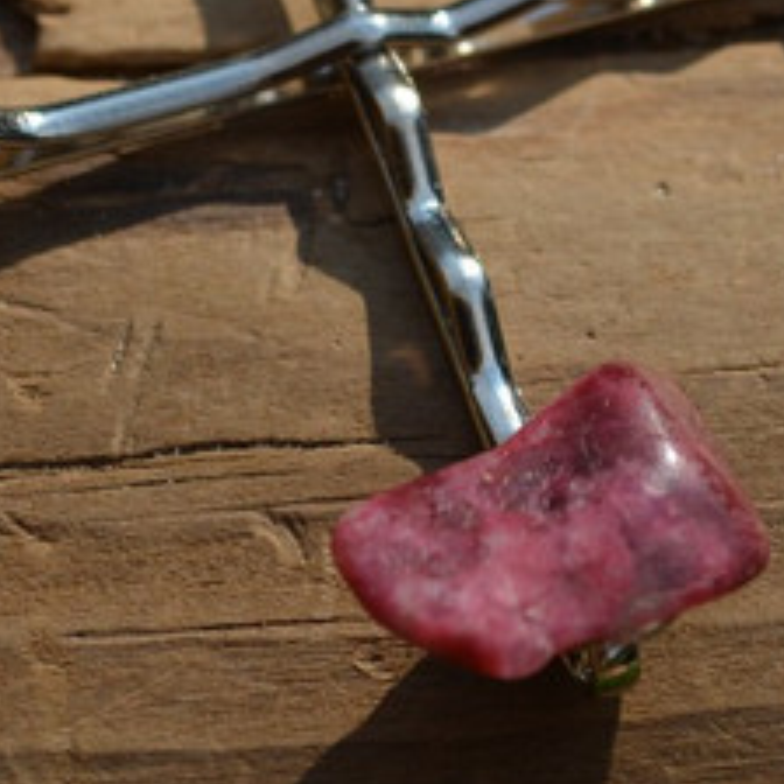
Camera distance of the thulite stone seen at (x=558, y=533)?
Answer:
about 124 millimeters
